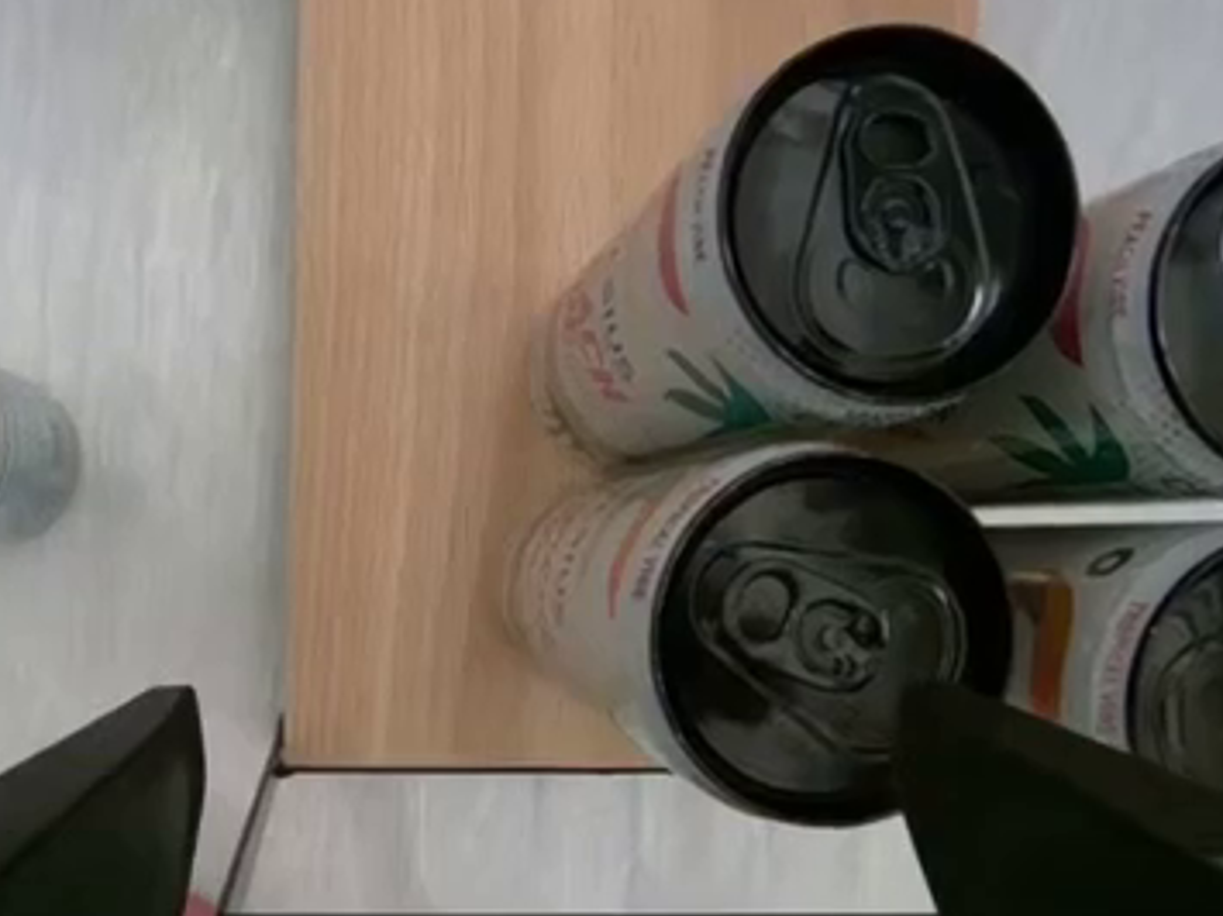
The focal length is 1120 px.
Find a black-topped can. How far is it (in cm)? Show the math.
Pixel: (828, 280)
Edge pixels: (691, 157), (942, 408)
Apparent size = sqrt((942 - 691)^2 + (408 - 157)^2) = 355 px
True size: about 5.1 cm
Depth = focal length * true size / apparent size = 1120 * 5.1 / 355 = 16.1 cm
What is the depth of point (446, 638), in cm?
31.1
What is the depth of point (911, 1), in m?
0.32
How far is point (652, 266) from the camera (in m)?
0.18
